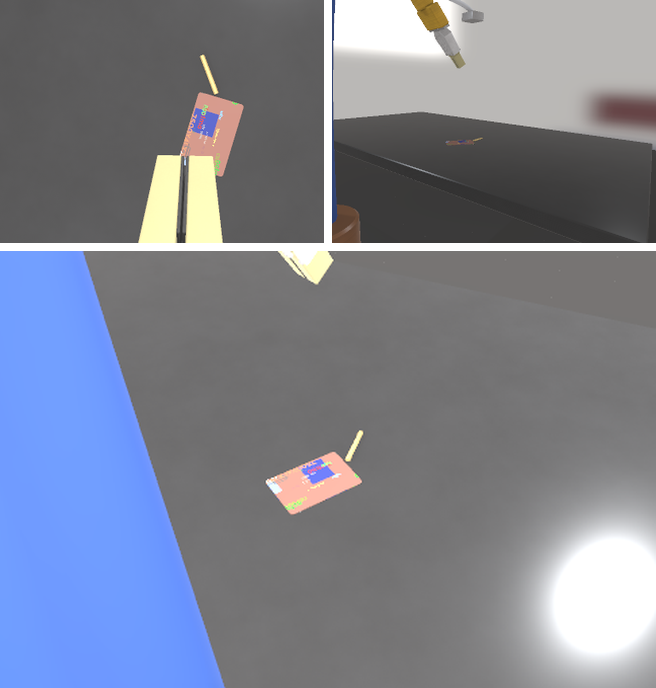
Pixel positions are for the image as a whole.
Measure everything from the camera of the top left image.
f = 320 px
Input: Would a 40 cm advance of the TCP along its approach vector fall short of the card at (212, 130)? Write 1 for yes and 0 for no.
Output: 0
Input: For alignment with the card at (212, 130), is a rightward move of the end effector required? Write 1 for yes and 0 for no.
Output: 1
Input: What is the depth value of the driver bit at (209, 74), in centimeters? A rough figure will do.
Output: The estimated depth of the driver bit at (209, 74) from the camera is 36 cm.
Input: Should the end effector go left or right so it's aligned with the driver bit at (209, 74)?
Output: Relative to my fingers, the driver bit at (209, 74) is on my right.
